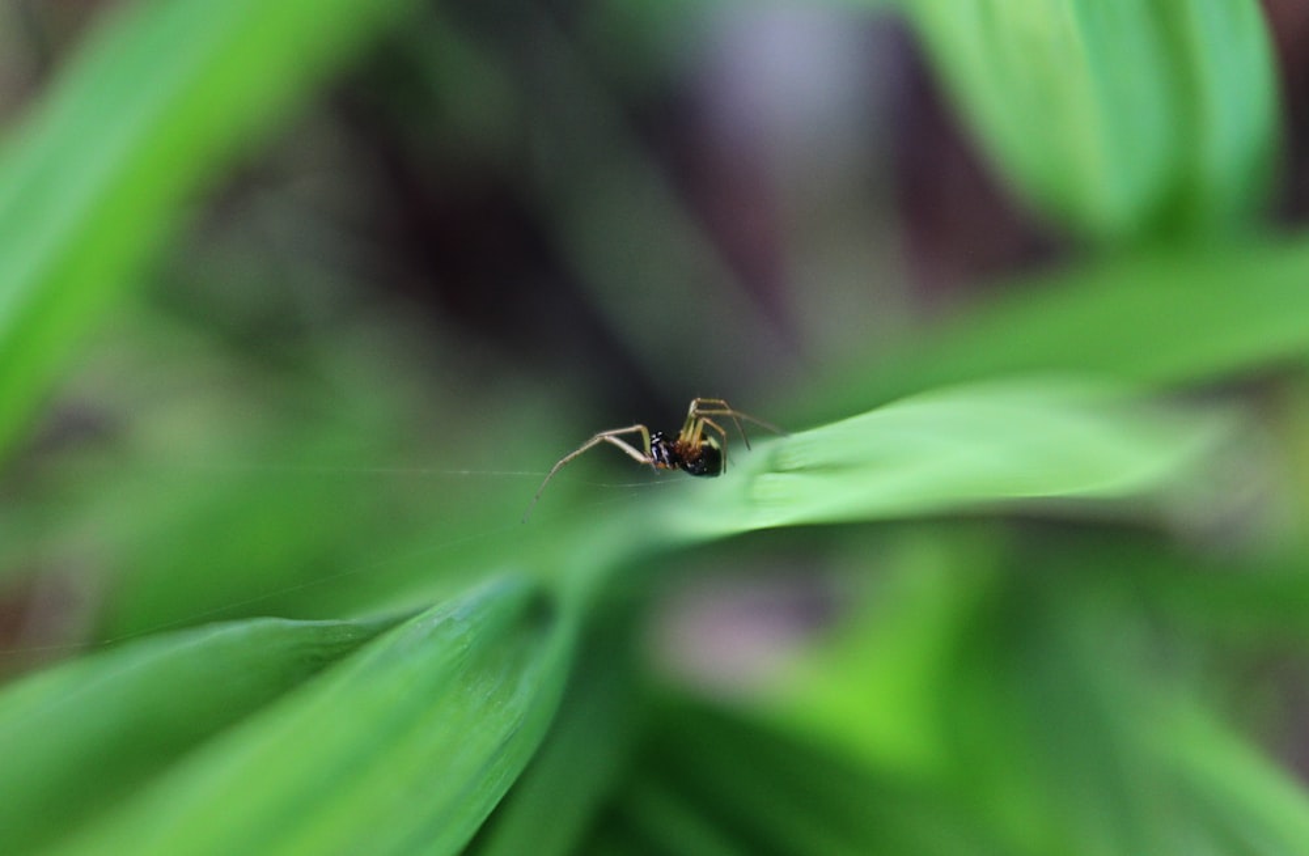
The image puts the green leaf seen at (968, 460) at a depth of 5.7cm.
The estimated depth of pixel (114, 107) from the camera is 8.3cm.
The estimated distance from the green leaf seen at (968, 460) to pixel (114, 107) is 5.9cm.
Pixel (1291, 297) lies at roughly 7.7cm from the camera.
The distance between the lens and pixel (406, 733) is 5.3cm.
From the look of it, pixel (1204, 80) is 7.2cm from the camera.
